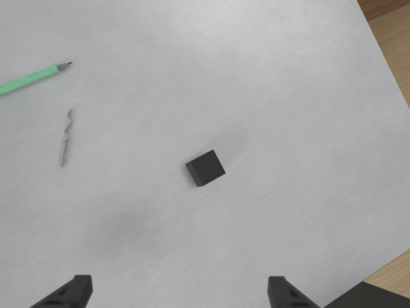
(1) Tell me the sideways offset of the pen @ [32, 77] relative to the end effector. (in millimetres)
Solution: left by 170 millimetres
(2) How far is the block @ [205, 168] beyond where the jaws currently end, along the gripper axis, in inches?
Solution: 8.6 inches
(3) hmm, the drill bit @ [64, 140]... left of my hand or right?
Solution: left
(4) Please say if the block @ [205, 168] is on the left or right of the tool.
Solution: right
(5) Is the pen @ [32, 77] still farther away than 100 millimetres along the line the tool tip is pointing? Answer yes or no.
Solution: yes
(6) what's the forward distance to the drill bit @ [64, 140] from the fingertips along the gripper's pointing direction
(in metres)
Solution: 0.220 metres
